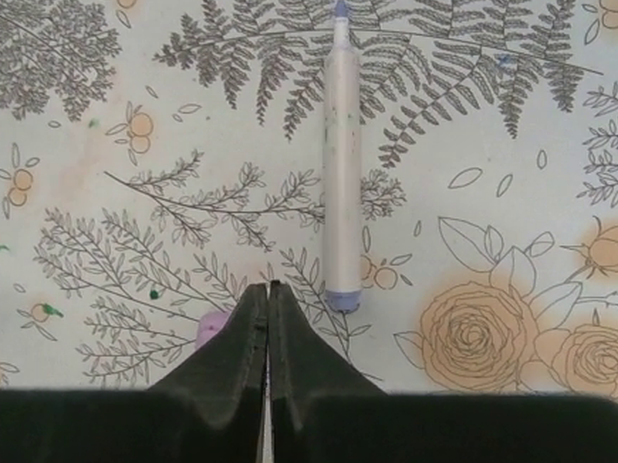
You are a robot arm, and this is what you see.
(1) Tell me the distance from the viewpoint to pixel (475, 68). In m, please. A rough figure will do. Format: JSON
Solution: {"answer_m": 0.20}
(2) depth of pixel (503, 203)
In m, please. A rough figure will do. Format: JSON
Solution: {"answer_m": 0.20}
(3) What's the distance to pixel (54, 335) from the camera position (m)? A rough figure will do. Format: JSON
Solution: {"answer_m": 0.24}
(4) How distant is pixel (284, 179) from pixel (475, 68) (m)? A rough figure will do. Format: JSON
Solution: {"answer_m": 0.08}
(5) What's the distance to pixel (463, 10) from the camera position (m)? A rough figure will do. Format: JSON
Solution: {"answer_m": 0.20}
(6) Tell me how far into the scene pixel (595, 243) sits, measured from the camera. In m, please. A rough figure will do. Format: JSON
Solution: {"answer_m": 0.20}
